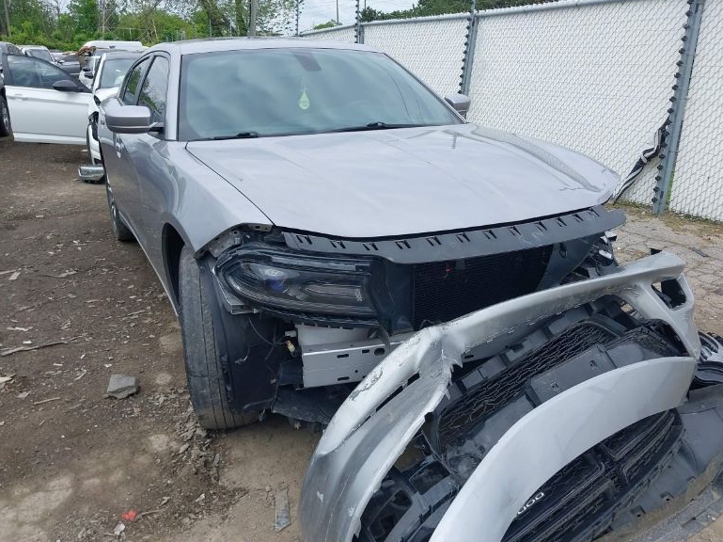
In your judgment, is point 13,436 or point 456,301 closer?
point 456,301

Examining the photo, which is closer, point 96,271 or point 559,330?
point 559,330

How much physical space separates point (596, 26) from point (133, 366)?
6041 mm

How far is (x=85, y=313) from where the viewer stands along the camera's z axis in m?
3.91

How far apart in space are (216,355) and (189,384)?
23cm

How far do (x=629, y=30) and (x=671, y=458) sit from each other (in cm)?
549

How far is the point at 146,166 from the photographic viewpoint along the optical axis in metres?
3.06

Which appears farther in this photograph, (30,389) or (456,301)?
(30,389)

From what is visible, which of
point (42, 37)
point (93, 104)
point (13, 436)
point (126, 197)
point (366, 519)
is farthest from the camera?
point (42, 37)

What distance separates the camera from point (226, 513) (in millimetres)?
2199

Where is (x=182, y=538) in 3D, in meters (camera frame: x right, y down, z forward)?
(-0.63, 0.94, 2.08)

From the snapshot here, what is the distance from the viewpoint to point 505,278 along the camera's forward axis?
7.27ft

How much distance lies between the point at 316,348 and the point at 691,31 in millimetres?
5468

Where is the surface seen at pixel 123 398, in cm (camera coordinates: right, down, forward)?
(-118, 63, 292)

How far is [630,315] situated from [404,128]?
1491 millimetres

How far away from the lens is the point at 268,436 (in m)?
2.60

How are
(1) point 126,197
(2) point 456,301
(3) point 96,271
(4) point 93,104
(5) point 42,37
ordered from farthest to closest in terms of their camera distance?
1. (5) point 42,37
2. (4) point 93,104
3. (3) point 96,271
4. (1) point 126,197
5. (2) point 456,301

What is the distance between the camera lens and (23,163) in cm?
920

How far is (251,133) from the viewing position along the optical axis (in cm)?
284

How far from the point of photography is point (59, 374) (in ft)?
10.3

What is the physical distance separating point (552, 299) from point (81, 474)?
197cm

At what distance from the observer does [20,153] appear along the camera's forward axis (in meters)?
9.94

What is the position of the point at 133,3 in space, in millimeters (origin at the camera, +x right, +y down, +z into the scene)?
(-8492, -9948, 21631)
